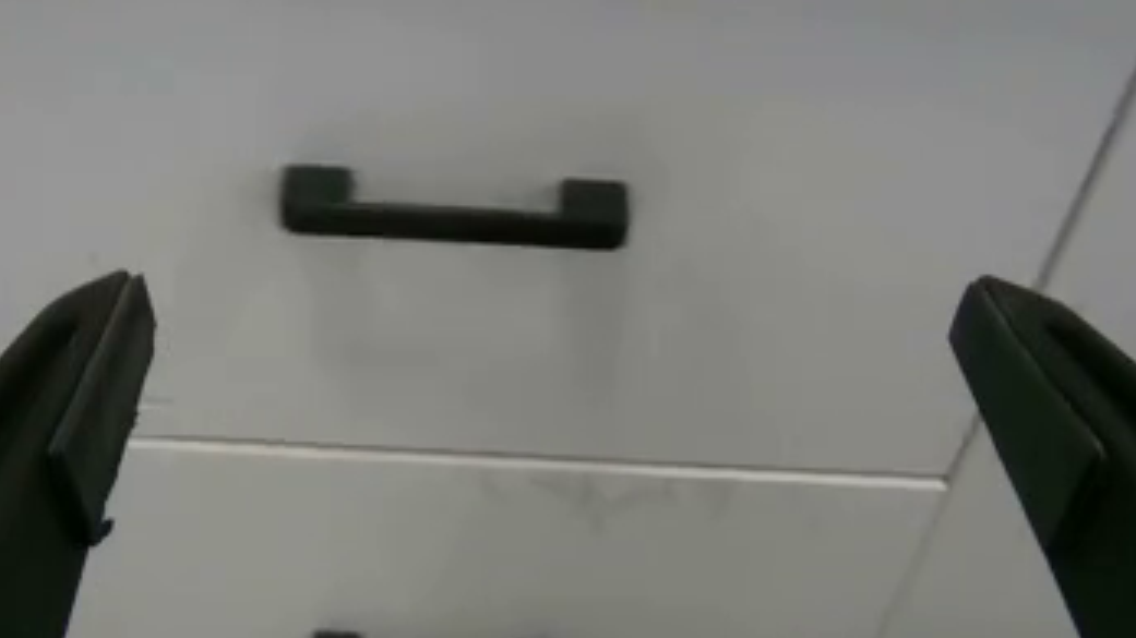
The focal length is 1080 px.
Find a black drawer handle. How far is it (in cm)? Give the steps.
Pixel: (453, 224)
Opposite edges: (279, 198), (628, 217)
Size in pixels = √((628 - 279)² + (217 - 198)²) = 350 px
Real size ≈ 9.6 cm
Distance = focal length · real size / size in pixels = 1080 · 9.6 / 350 = 29.6 cm
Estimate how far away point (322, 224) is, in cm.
29.5
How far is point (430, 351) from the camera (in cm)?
34.7
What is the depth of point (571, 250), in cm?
30.3
